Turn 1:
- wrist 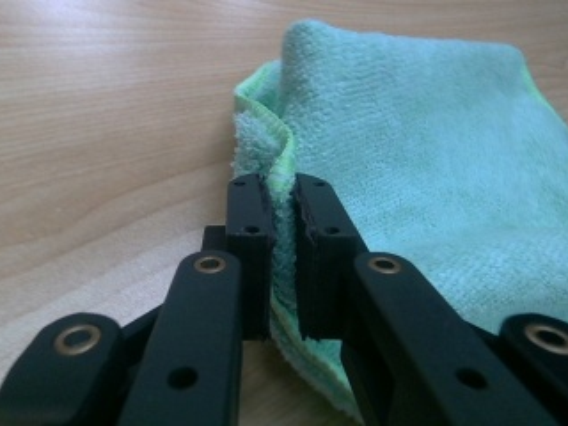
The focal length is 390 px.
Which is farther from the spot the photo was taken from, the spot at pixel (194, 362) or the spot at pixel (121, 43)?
The spot at pixel (121, 43)
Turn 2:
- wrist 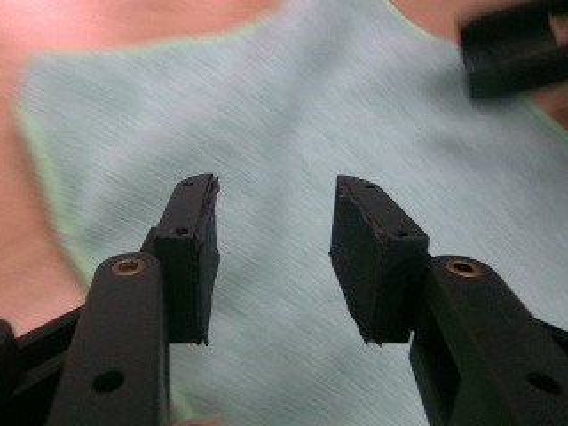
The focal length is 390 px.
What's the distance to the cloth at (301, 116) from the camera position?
0.192 m
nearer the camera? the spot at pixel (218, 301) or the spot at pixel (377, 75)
The spot at pixel (218, 301)
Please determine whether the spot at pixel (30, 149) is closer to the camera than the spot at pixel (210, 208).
No
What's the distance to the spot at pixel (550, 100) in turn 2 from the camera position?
0.259 m
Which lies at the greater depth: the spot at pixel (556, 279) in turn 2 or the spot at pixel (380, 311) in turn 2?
The spot at pixel (556, 279) in turn 2
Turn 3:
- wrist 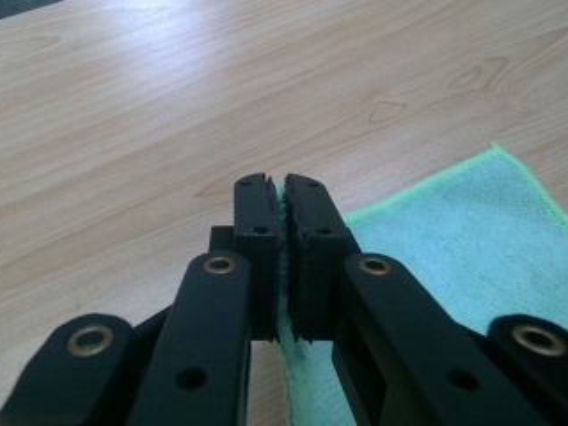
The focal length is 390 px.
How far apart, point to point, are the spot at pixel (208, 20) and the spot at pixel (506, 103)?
0.225 m
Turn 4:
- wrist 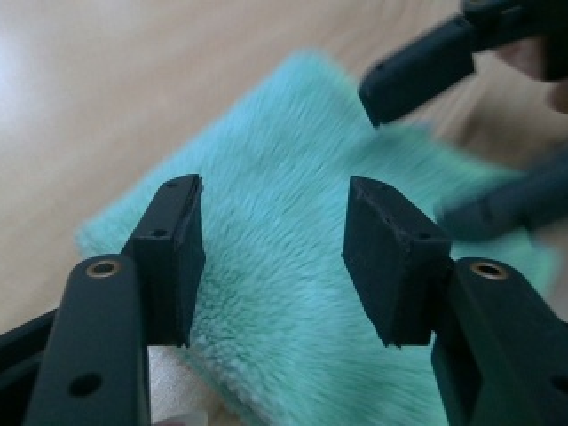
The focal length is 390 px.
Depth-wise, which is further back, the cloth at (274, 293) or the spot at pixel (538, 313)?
The cloth at (274, 293)
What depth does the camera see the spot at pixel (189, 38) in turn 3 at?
0.281 m
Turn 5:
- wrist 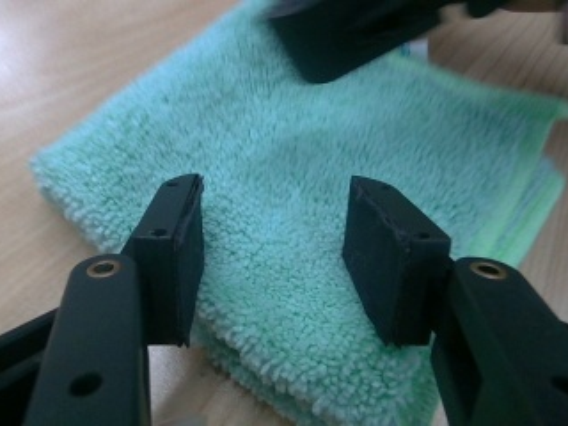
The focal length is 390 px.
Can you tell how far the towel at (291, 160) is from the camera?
0.118 m
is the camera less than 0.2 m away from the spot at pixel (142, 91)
Yes
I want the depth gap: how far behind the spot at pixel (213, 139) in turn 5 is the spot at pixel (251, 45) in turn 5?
0.021 m
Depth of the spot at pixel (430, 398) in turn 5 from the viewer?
0.086 m
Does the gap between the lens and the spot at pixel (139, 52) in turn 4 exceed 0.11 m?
Yes
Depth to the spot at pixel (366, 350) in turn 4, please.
0.120 m
